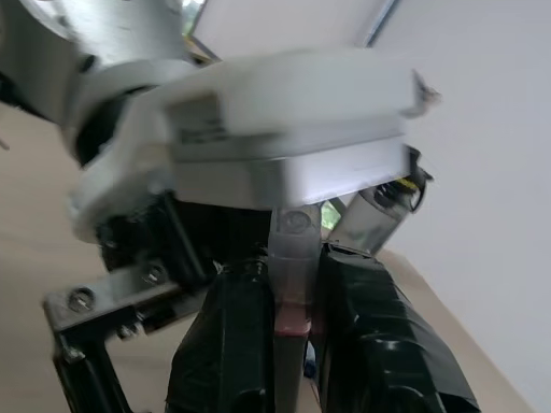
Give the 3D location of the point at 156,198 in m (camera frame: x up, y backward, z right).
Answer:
(0.002, -0.120, -0.034)

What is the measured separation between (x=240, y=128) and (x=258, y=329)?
1.24 inches

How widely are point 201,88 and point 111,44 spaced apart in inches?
3.46

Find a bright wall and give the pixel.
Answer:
[510,126]

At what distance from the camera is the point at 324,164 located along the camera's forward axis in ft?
0.24

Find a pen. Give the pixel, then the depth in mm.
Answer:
(285,337), 84 mm

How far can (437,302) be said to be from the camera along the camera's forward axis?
0.69 meters

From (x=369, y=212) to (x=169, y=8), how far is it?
0.48 meters

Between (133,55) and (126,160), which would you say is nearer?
(126,160)

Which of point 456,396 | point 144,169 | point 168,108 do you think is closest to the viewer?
point 456,396

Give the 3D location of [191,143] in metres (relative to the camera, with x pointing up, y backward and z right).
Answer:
(0.012, -0.079, -0.016)

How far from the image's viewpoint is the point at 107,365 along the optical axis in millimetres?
117

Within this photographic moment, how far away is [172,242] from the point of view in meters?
0.12

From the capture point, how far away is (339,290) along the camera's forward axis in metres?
0.07

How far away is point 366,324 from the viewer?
64mm

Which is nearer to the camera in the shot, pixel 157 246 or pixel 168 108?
pixel 168 108

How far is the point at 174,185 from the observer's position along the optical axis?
0.311ft

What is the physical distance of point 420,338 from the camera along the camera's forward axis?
0.06 metres

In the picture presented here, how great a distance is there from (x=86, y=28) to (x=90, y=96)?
0.02 metres
